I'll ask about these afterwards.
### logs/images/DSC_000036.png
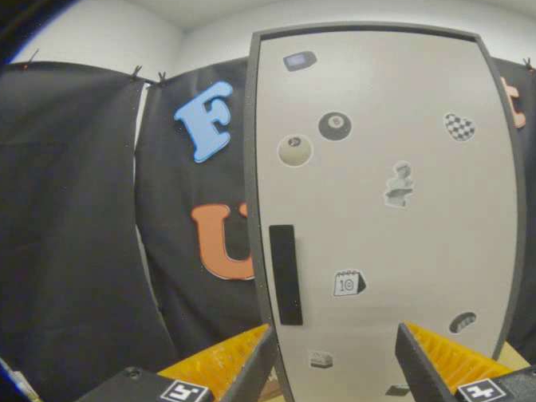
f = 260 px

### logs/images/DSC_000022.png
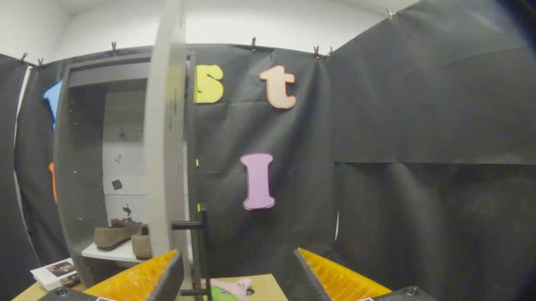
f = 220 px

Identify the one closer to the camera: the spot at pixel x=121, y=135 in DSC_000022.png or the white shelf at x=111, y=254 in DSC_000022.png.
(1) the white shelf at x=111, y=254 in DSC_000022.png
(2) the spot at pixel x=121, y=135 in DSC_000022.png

1

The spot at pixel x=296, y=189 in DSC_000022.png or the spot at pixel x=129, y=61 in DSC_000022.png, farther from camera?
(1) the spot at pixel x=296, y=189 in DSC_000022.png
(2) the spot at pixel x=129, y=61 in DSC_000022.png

1

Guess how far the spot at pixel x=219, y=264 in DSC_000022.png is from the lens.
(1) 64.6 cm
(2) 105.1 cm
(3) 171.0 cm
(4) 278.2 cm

2

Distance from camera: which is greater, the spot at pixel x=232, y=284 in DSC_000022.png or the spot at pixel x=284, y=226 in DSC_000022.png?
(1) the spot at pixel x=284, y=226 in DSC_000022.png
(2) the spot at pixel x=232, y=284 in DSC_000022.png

1

